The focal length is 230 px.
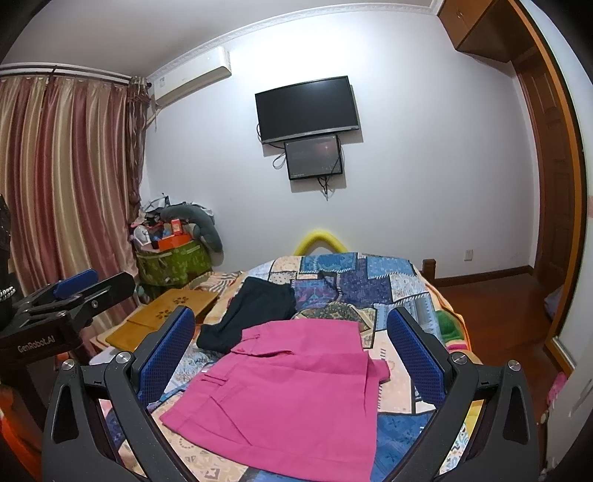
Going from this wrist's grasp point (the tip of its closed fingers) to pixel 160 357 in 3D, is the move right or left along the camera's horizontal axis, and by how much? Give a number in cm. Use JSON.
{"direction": "left", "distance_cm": 5.7}

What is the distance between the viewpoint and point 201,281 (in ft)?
4.252

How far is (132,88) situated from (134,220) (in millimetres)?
1460

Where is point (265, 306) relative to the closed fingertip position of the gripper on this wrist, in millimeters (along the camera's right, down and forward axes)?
(-79, 157, 578)

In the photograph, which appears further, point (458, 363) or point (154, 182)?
point (154, 182)

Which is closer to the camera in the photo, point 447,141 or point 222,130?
point 447,141

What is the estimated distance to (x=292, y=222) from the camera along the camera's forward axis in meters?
1.800

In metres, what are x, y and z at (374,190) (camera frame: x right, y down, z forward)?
(0.619, -0.408, 1.572)

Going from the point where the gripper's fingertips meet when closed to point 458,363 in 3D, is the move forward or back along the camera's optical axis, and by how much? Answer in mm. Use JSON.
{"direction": "back", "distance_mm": 66}

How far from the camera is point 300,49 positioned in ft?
4.488

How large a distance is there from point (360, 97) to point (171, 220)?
1.834 m

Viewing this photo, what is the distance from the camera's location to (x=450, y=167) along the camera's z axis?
135.8cm

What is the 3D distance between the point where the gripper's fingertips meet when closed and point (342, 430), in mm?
263

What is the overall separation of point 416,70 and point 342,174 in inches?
44.03

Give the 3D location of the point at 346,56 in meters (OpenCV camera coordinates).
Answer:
(0.445, -1.484, 1.307)

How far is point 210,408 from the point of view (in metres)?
0.265

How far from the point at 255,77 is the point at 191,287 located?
5.582 ft

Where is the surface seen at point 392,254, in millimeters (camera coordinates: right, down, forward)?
(800, 67, 1668)

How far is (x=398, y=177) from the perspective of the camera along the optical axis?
1.497 m

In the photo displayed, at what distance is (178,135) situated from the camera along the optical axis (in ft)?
6.028

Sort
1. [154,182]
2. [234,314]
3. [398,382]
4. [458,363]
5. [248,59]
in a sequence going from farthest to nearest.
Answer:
[154,182] → [248,59] → [234,314] → [398,382] → [458,363]

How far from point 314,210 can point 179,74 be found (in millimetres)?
1827

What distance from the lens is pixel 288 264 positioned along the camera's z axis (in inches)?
41.61

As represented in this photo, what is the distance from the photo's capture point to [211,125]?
1.736 m

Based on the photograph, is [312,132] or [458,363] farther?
[312,132]

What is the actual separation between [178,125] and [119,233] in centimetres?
115.3

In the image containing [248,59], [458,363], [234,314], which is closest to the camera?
[458,363]
